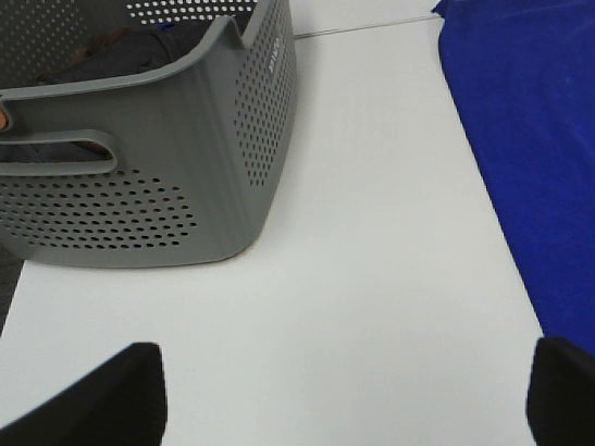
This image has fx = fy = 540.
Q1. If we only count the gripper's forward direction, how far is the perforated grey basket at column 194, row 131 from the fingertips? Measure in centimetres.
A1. 25.5

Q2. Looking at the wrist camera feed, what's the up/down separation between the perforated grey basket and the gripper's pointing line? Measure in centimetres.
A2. up: 1.2

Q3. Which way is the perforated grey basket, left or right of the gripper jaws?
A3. left

